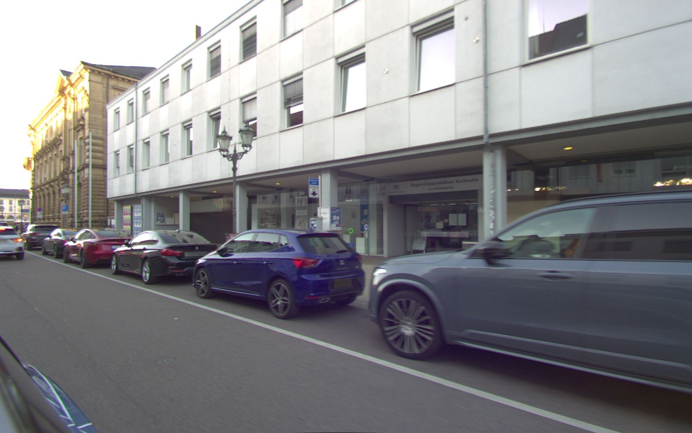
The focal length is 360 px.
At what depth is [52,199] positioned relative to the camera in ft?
161

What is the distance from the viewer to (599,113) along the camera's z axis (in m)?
7.83

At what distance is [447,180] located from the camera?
43.1ft

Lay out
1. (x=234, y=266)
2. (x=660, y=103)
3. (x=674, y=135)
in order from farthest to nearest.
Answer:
(x=674, y=135) → (x=660, y=103) → (x=234, y=266)

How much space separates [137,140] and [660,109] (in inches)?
1144

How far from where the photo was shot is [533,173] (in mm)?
11829

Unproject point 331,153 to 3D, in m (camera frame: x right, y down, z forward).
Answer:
(-0.35, -2.21, 13.23)

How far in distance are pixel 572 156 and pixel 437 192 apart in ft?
14.2

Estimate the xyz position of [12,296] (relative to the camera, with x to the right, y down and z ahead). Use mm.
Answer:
(-6884, 1661, 7537)

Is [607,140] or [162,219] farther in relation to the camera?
[162,219]

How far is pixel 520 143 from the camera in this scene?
31.8 feet

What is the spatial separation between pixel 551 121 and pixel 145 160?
1029 inches

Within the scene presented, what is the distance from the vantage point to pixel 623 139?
9.04 m

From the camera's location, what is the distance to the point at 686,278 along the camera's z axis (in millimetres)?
2524

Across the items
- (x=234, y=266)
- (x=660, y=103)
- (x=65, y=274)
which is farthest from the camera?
(x=65, y=274)

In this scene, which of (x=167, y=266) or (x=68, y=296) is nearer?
(x=68, y=296)

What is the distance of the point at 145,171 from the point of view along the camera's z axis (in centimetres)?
2542

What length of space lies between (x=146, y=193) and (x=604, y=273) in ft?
91.3

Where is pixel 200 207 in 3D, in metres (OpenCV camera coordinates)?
(-10.48, -0.58, 26.86)

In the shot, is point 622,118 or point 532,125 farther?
point 532,125

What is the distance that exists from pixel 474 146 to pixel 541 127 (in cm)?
171

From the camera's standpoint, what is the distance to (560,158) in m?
11.3

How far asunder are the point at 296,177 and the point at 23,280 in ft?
32.2
